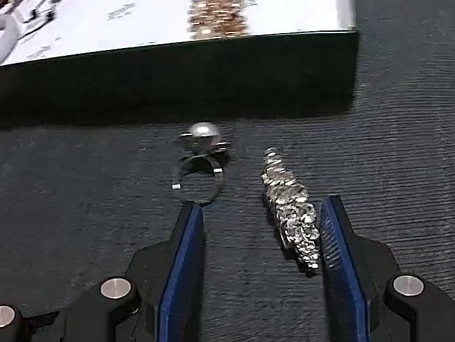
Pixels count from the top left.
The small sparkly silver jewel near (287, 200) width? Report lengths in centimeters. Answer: 1.4cm
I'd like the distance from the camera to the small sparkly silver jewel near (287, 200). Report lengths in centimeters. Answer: 13.1cm
